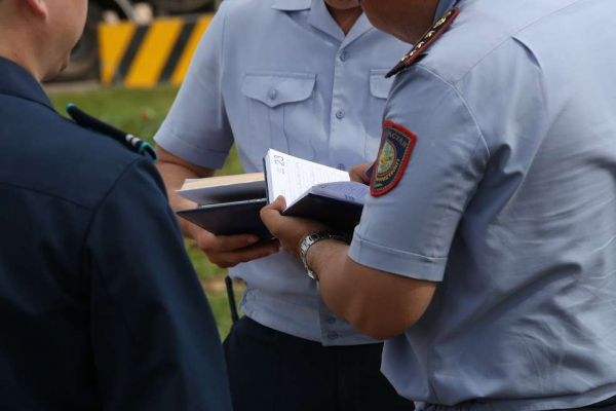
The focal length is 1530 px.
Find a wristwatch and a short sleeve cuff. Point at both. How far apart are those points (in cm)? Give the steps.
Wristwatch: pixel (315, 240), depth ≈ 226.5 cm
Short sleeve cuff: pixel (396, 261), depth ≈ 205.1 cm
Offset in the image plane ≈ 11.0 cm
Depth offset = 226.5 - 205.1 = 21.4 cm
Straight-line distance = sqrt(offset in the image plane^2 + depth offset^2) = sqrt(11.0^2 + 21.4^2) = 24.1 cm
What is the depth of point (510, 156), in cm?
201.7
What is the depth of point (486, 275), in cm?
207.5
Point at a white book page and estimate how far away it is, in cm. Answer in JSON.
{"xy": [297, 176], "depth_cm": 242.9}
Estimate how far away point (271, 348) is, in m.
2.640
